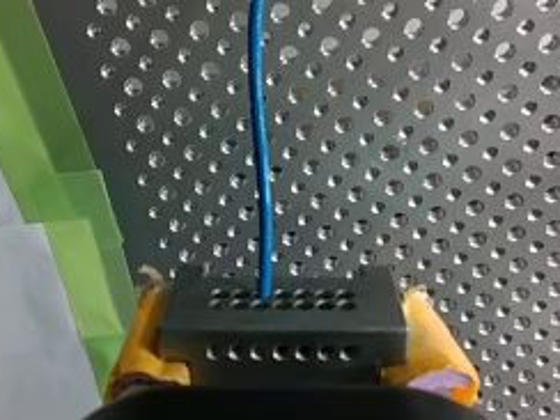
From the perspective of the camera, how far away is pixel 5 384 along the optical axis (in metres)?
0.450

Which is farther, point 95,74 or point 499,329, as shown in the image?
point 499,329

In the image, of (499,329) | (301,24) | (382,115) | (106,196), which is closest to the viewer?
(301,24)

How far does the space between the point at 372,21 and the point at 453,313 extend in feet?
0.576

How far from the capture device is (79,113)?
354mm

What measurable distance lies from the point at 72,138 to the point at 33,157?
2.5cm

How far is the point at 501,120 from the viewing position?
1.140ft

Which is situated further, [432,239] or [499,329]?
[499,329]

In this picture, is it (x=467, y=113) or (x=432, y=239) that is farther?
(x=432, y=239)

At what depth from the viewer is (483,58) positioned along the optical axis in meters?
0.333

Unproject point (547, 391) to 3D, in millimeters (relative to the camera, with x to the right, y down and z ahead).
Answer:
(164, 111, 426)

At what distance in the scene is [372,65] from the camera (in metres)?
0.337

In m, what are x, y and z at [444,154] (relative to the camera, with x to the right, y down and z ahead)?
(0.084, -0.028, 0.357)

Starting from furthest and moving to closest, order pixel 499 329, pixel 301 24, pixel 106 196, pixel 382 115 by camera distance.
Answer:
1. pixel 499 329
2. pixel 106 196
3. pixel 382 115
4. pixel 301 24

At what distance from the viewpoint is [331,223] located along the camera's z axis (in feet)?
1.240

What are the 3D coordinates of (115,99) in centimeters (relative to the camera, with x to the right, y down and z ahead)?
(-8.3, -5.6, 35.0)

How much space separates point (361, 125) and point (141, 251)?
0.143 m

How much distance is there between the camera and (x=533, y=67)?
33.8 centimetres

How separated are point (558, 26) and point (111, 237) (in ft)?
0.832

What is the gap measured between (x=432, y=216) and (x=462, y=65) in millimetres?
84

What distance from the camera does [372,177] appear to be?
36.6 centimetres

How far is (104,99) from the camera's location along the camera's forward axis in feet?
1.149

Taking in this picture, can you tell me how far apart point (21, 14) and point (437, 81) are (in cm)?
20.3
